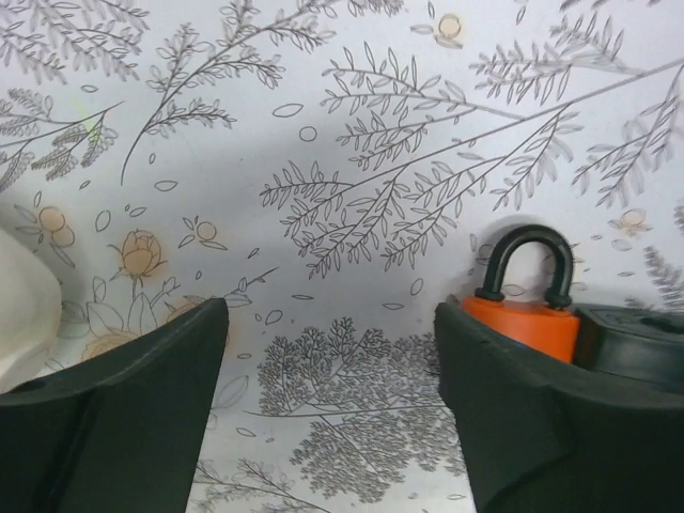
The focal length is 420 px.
The orange padlock @ [523, 323]: nearer than 5 centimetres to the end effector's fingertips? No.
